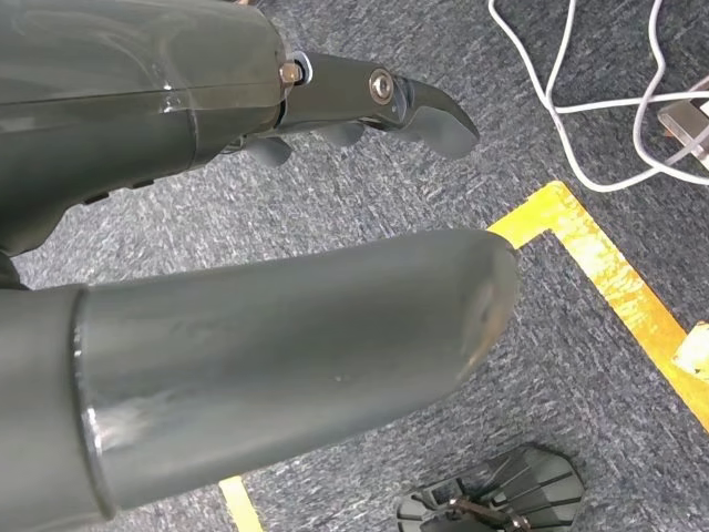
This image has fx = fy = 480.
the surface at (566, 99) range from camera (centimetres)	78.2
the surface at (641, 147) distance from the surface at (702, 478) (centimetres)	47.0
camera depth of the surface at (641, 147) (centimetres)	70.9
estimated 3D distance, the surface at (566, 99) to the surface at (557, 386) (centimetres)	45.8
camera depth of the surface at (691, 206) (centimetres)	69.7
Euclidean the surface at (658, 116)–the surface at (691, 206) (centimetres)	14.1
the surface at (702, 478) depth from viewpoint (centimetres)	65.9
